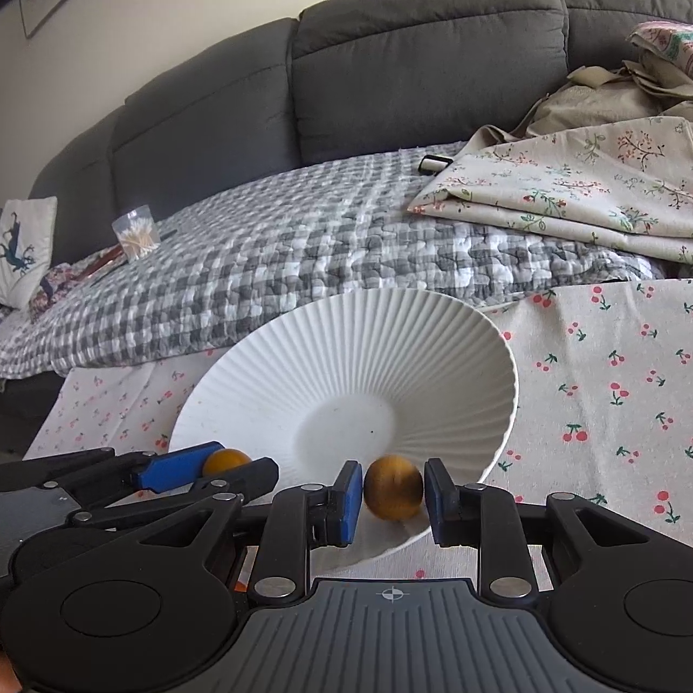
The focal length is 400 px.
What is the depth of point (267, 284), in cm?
35.6
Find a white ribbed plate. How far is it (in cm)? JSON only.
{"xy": [364, 376], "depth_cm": 27.9}
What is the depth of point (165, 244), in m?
0.536
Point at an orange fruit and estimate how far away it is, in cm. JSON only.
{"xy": [391, 483], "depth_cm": 13.4}
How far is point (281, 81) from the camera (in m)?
0.696
